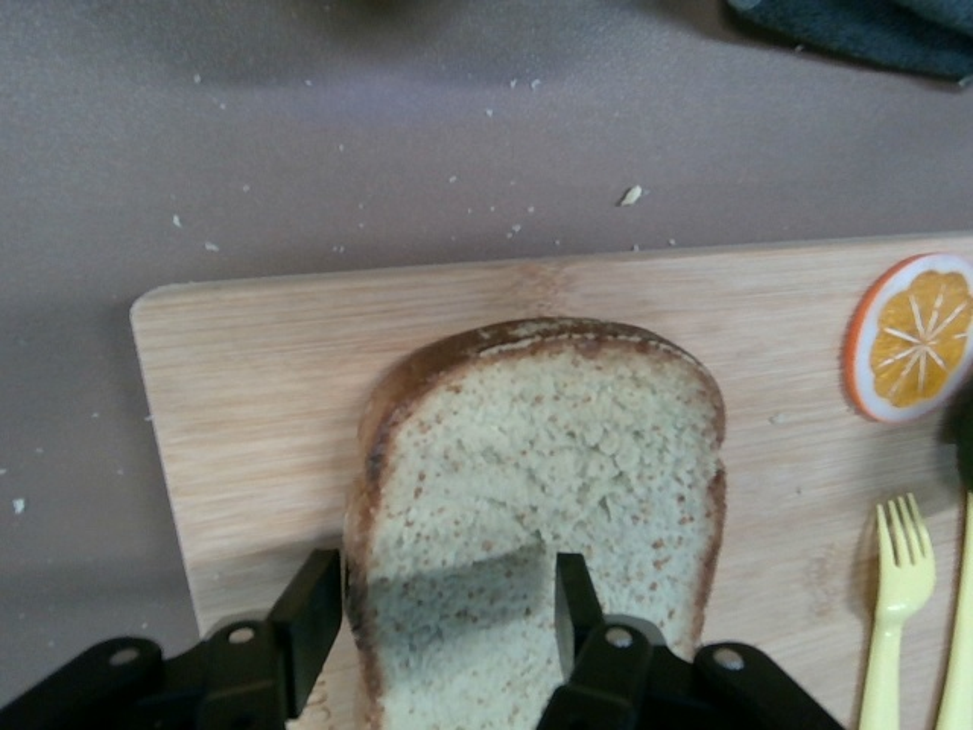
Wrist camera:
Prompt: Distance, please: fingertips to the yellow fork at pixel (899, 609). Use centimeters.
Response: 18.2 cm

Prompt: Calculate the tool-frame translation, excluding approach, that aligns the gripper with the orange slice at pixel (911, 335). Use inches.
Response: right by 5.9 in / up by 2.6 in

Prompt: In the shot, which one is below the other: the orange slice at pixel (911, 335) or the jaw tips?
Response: the jaw tips

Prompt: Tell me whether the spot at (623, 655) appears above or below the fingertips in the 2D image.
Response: below

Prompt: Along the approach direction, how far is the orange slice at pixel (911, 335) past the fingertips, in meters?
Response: 0.036 m

